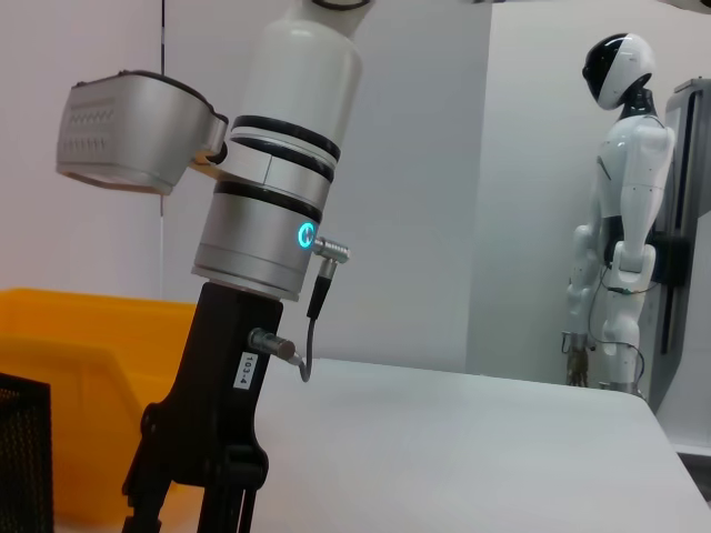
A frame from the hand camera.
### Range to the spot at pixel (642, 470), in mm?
It's 547mm away.

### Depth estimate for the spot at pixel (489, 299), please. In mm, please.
That's 2330mm.

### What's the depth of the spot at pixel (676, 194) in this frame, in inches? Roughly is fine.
About 72in.

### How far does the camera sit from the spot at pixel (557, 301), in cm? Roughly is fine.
About 228cm.

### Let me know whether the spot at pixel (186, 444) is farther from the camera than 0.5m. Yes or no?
No.

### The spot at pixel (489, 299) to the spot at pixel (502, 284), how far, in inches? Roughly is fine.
They're about 3in apart.

